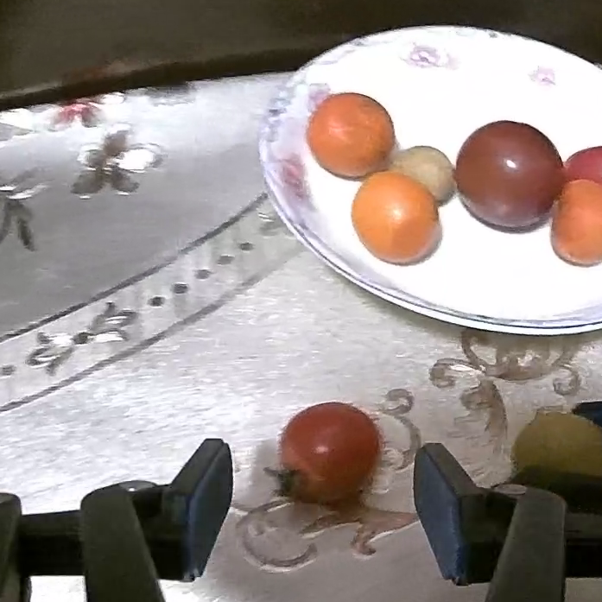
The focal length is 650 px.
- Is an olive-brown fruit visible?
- yes
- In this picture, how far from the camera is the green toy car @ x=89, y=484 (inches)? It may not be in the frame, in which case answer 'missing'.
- missing
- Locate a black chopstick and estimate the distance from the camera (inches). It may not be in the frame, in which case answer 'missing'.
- missing
